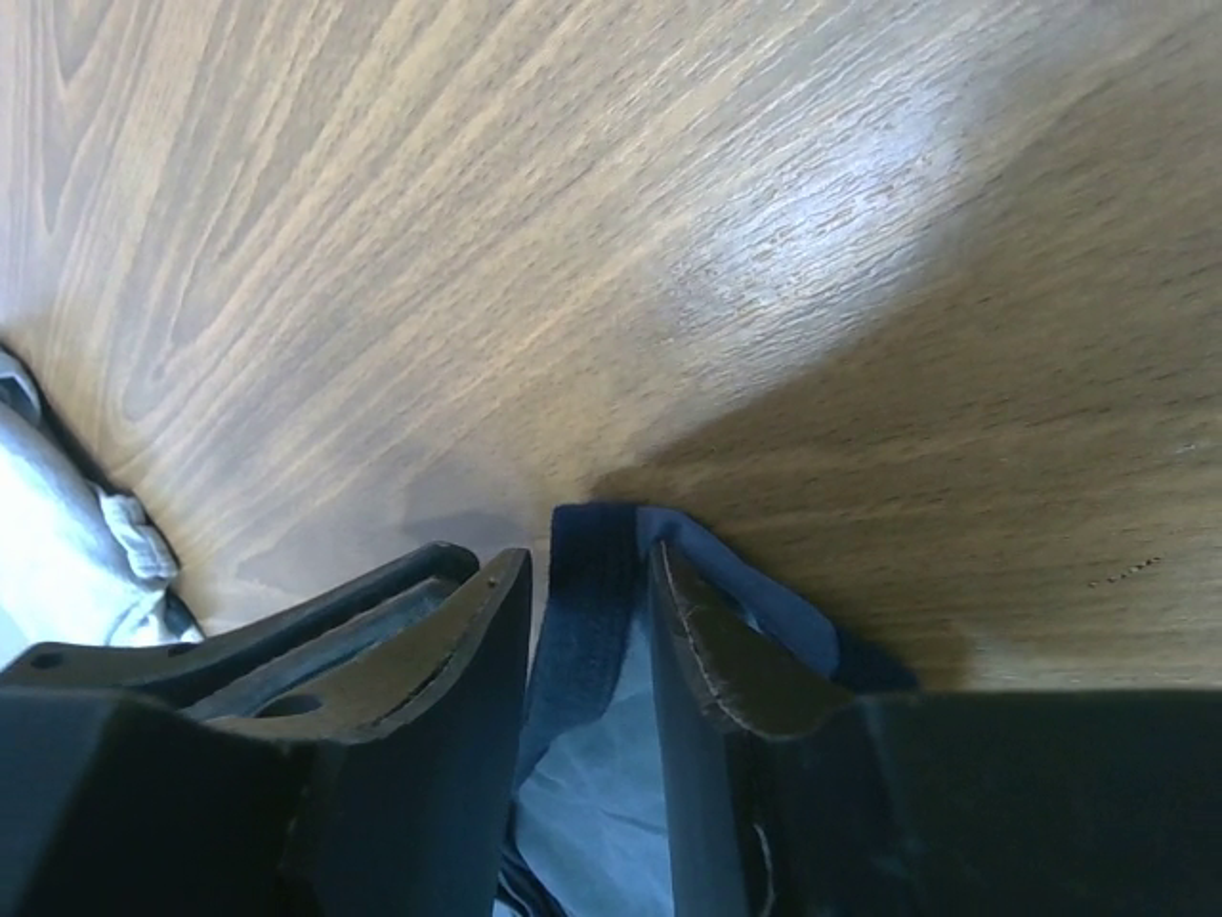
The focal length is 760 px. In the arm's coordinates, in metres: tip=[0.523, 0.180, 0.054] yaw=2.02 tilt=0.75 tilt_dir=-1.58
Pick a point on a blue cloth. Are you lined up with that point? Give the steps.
Blue cloth: at (587, 854)
Going straight down, the gripper lands at: (622, 536)
Gap right in the picture ≈ -0.023 m
Gap up in the picture ≈ -0.152 m
Picture right, in the arm's axes = (cos(yaw), sin(yaw)) = (cos(2.02), sin(2.02)) = (-0.434, 0.901)
Picture up, in the arm's axes = (-sin(yaw), cos(yaw)) = (-0.901, -0.434)
Move = gap right × picture right + gap up × picture up = -0.023 × (-0.434, 0.901) + (-0.152) × (-0.901, -0.434) = (0.147, 0.045) m
Goal = tip + move = (0.523, 0.180) + (0.147, 0.045) = (0.670, 0.225) m
Distance to move = √(0.147² + 0.045²) = 0.154 m
Lined up (within 0.02 m)? 0.154 ≥ 0.02, so no
